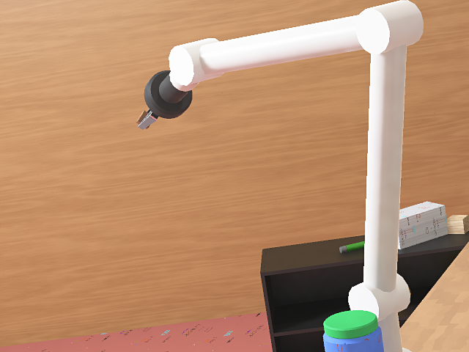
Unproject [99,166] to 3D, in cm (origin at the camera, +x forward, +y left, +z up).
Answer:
(469.6, 52.1, 3.8)

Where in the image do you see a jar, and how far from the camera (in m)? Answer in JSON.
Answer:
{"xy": [352, 332], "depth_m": 1.606}

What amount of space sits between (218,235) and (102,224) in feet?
1.480

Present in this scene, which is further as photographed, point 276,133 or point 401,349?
point 276,133

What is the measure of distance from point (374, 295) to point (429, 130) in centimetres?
295.3

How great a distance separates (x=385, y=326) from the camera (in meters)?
1.746

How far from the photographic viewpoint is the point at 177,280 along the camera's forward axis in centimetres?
478.4

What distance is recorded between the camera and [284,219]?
4708mm

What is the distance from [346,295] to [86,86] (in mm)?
1961

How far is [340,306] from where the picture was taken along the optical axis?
291.1 centimetres

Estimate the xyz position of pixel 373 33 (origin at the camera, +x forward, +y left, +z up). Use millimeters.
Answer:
(1587, -181, 186)

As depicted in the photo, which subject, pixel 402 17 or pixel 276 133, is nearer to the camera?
pixel 402 17

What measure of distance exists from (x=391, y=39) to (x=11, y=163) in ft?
10.886

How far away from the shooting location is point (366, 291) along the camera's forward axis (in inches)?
68.01

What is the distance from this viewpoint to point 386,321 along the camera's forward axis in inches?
68.66

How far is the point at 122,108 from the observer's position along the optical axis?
464.1 centimetres

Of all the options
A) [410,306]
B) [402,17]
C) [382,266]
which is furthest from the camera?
[410,306]

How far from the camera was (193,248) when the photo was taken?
475.2 cm
